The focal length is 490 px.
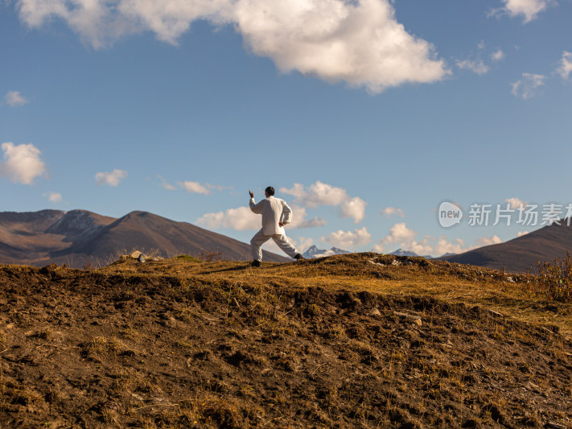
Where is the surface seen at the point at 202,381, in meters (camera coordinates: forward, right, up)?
(4.71, -0.79, -1.58)

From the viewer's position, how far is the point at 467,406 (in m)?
4.89

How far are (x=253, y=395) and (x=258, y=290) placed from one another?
2.77 m

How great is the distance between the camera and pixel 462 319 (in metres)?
7.35

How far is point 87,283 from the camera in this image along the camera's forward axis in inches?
272

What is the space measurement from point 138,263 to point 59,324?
10205mm

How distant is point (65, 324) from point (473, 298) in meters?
7.00

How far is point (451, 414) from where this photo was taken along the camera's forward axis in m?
4.69

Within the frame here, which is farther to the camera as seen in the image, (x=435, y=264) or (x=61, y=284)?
(x=435, y=264)

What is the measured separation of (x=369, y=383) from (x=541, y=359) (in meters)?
2.84

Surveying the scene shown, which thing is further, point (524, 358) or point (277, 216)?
point (277, 216)

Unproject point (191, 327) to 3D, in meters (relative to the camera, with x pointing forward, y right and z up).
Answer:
(5.93, -1.13, -1.35)

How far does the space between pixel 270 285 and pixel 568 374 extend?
4.18 m

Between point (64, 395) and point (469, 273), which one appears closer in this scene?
point (64, 395)

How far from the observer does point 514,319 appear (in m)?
7.68

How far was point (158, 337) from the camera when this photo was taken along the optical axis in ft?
18.2

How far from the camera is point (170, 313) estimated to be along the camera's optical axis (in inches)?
244

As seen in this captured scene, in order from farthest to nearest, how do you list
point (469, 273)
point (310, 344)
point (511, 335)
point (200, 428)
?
point (469, 273) → point (511, 335) → point (310, 344) → point (200, 428)

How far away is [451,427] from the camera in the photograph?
176 inches

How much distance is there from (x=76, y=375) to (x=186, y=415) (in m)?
1.14

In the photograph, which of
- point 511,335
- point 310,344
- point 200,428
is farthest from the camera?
point 511,335

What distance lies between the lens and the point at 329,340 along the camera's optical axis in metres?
6.10

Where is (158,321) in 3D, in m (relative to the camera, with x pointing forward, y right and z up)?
(5.94, -1.53, -1.28)
